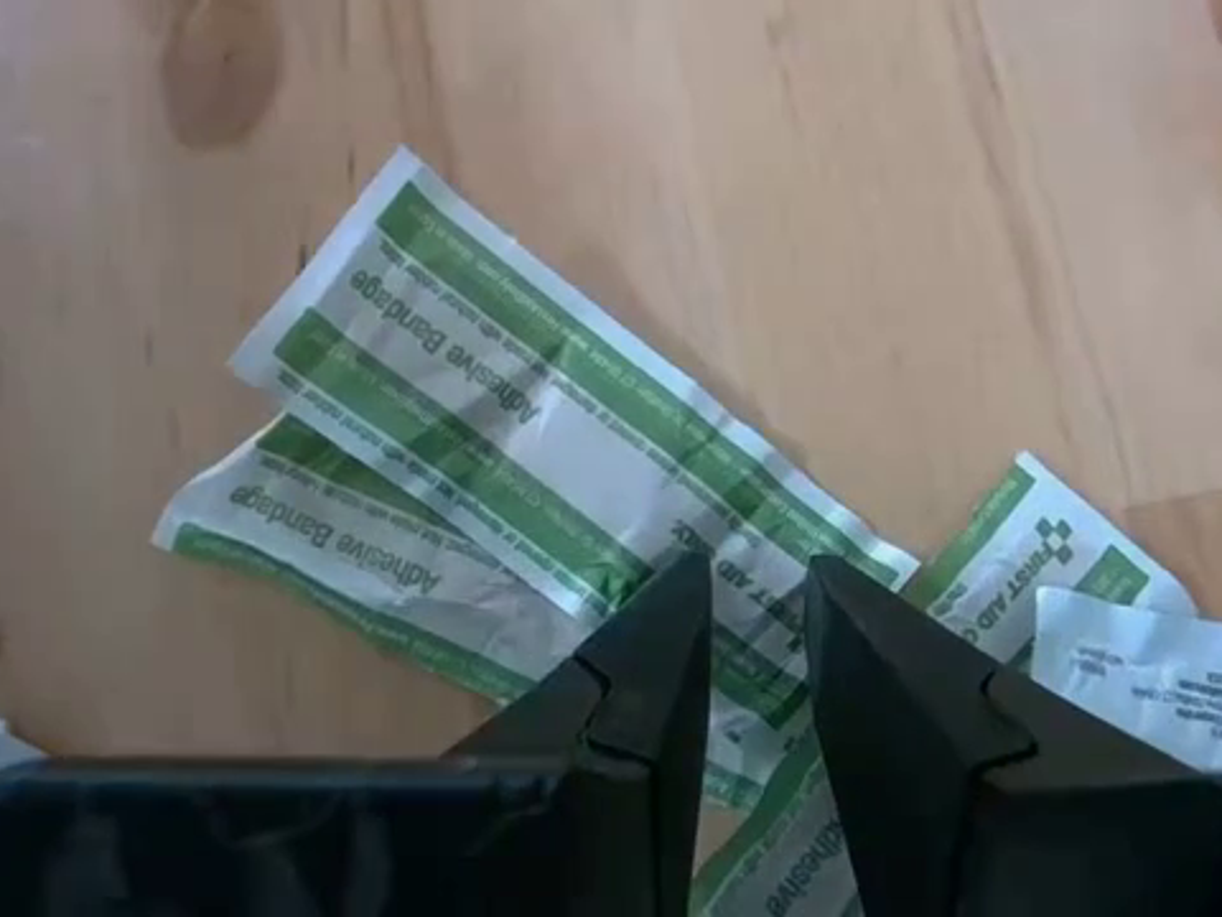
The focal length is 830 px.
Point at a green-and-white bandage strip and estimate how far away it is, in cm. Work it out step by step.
Pixel: (431, 347)
Opposite edges: (317, 258), (797, 640)
Apparent size = √((797 - 317)² + (640 - 258)²) = 613 px
Real size ≈ 6.8 cm
Depth = focal length · real size / apparent size = 830 · 6.8 / 613 = 9.2 cm
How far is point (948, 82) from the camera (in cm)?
11.0
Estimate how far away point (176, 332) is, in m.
0.09
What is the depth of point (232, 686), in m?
0.09
